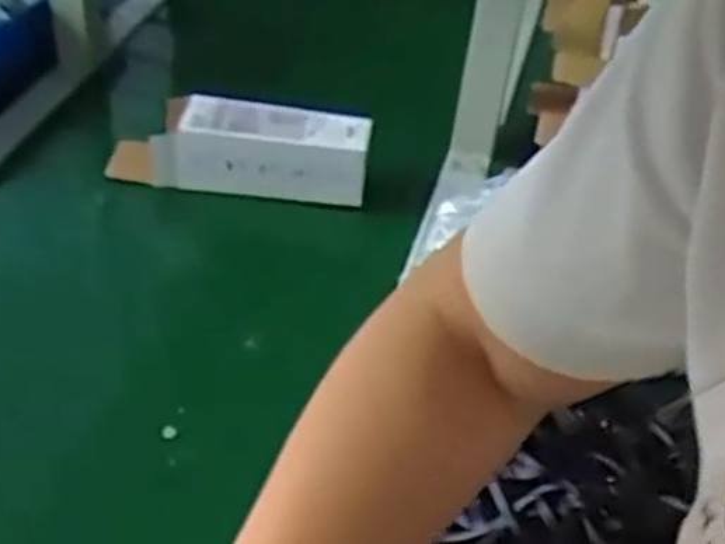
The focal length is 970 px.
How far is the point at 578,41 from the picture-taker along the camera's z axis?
3.110ft

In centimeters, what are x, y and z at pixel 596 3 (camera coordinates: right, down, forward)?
(25.7, -29.5, 107.5)

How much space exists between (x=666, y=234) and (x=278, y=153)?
0.628 meters

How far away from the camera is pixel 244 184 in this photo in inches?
36.11

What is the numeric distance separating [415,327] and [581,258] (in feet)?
0.314

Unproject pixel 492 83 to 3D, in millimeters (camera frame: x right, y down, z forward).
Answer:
(127, -184, 947)

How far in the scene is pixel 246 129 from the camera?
89.2 centimetres

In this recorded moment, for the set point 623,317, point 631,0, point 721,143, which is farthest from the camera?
point 631,0

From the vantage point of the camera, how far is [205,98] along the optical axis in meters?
0.913

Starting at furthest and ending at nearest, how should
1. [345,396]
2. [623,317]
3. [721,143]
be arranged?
[345,396]
[623,317]
[721,143]

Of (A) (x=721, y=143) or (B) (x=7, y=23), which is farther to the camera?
(B) (x=7, y=23)

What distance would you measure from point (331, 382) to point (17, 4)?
788mm

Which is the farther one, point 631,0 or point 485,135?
point 485,135

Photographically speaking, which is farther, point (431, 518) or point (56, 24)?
point (56, 24)

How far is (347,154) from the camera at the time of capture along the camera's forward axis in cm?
88.8

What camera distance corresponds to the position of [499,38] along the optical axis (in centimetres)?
92.1

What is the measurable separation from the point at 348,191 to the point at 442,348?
0.507 metres

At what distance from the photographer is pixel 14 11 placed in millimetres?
1021

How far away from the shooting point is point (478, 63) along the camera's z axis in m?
0.915

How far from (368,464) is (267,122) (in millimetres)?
561

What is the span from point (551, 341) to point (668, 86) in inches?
4.56

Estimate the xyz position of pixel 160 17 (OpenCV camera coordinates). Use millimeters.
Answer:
(-270, -340, 1280)

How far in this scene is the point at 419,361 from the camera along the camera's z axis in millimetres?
405
